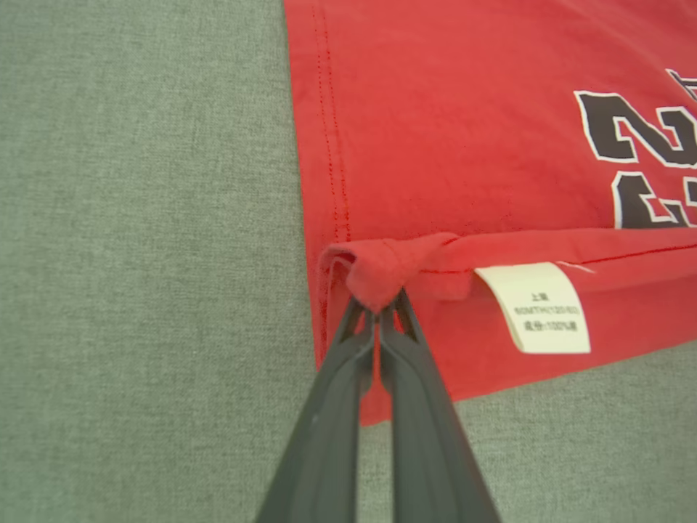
Prompt: Check if the spot at [584, 65] is closer to camera than the spot at [283, 335].
Response: Nope

Prompt: distance from camera to the spot at [377, 167]? Answer in cm. Round it.
Response: 14 cm

Prompt: For the log: distance between the spot at [144, 56] and the spot at [152, 139]? Answer in cm. Round it.
Response: 4 cm

Prompt: For the log: distance between the spot at [557, 200] and the spot at [377, 167]? Answer in cm. Round it.
Response: 8 cm

Prompt: Depth of the spot at [144, 56] from the viewer? Answer in cm. Round it.
Response: 15 cm

Prompt: Please compute the straight-line distance between the spot at [659, 391] and the spot at [283, 335]. Answer in cm. Round it.
Response: 17 cm

Prompt: What depth does the camera see the spot at [152, 139] at? Answer in cm. Round it.
Response: 14 cm

